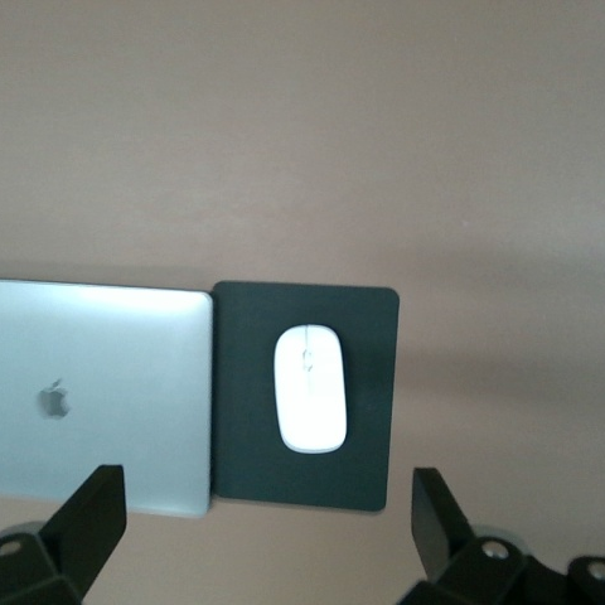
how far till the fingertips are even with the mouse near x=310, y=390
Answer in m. 0.248
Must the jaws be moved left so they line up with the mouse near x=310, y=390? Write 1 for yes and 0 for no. 0
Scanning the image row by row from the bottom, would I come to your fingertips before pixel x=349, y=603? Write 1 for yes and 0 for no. 0
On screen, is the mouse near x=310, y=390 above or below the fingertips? above
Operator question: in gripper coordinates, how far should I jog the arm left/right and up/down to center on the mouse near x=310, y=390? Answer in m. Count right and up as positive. [0.020, -0.029]
